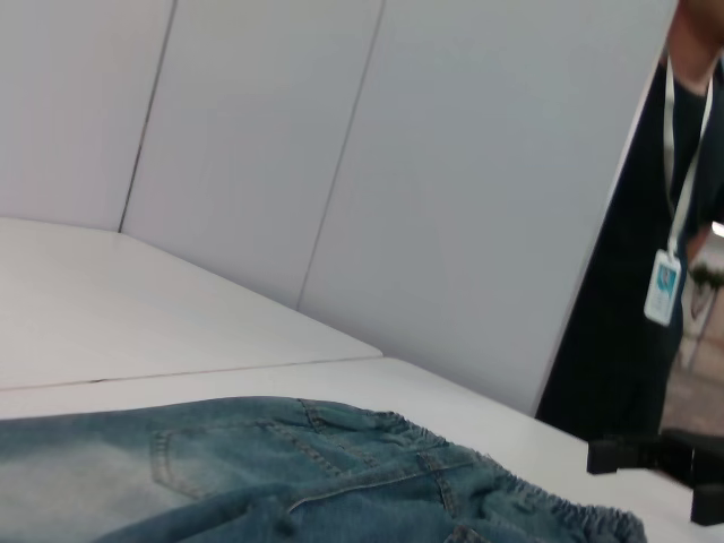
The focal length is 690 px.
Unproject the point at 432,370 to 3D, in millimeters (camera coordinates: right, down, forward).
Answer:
(105, 127, 924)

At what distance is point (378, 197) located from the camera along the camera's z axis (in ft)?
3.17

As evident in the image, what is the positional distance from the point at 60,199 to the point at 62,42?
0.772ft

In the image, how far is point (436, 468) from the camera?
0.47 m

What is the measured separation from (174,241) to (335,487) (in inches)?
31.85

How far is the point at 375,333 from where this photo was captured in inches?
37.95

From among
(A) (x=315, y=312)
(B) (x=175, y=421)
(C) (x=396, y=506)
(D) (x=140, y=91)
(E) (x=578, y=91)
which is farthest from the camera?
(D) (x=140, y=91)

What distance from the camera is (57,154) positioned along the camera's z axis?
1.05m

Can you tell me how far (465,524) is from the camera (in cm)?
42.9

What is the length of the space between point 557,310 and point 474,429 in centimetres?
23.3

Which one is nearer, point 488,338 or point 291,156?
point 488,338

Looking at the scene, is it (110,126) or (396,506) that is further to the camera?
(110,126)

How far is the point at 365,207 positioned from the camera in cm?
97.6

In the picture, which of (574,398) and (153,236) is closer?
(574,398)

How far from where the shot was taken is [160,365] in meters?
0.61

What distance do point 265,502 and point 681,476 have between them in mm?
376

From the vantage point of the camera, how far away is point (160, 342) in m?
0.68

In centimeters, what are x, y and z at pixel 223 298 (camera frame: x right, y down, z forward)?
(-17.9, 3.1, 94.1)

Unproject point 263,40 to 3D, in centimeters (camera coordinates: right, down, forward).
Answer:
(-14.0, -36.1, 105.9)

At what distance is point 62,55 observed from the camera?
100.8 centimetres

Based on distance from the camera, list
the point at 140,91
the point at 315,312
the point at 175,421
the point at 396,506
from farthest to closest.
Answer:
the point at 140,91, the point at 315,312, the point at 175,421, the point at 396,506

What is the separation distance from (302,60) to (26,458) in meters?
0.78

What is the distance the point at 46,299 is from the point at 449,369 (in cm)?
49.4
